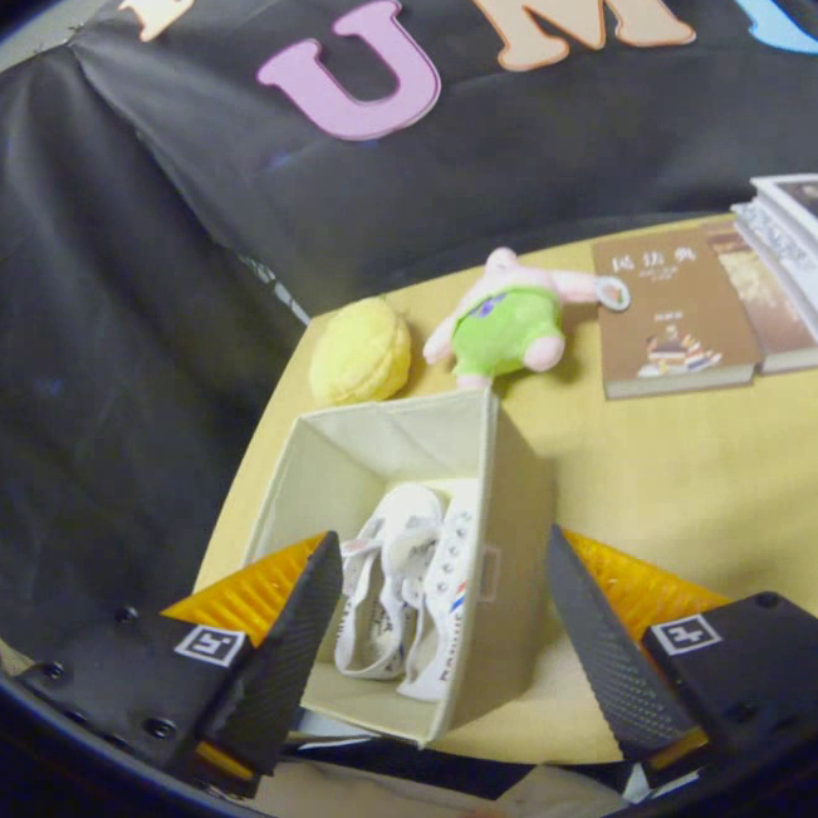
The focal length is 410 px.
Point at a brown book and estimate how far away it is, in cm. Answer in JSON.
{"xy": [672, 314], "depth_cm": 40.6}
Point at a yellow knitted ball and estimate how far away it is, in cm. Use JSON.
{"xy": [359, 351], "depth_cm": 53.6}
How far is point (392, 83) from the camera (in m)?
0.53
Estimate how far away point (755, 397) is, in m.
0.33
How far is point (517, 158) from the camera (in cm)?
62.4
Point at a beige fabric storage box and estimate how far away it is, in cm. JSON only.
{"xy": [512, 508], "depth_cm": 26.6}
